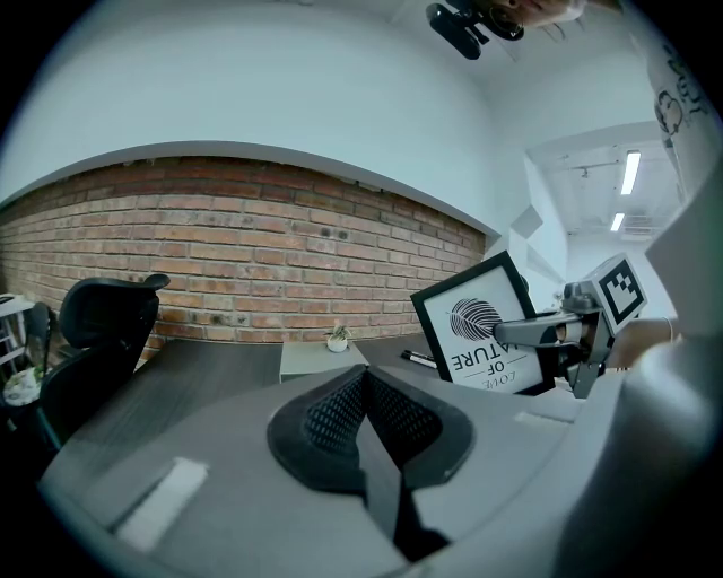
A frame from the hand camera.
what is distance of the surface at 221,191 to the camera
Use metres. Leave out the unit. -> 0.448
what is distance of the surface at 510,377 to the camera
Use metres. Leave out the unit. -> 0.174
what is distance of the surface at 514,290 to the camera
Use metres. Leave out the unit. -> 0.181
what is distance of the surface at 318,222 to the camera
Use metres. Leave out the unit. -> 0.610
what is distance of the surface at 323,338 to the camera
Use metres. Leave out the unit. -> 0.666
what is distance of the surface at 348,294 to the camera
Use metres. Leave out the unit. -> 0.692
